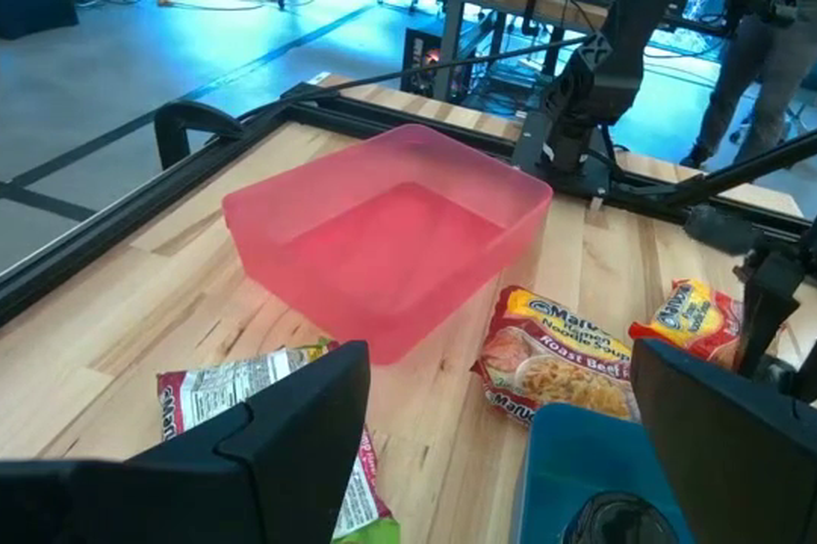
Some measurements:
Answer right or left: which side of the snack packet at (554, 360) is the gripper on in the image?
Left
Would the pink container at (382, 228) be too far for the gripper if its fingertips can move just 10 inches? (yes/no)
Yes
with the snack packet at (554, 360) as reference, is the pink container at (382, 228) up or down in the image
Up
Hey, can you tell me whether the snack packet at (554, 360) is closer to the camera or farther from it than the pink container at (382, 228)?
Closer
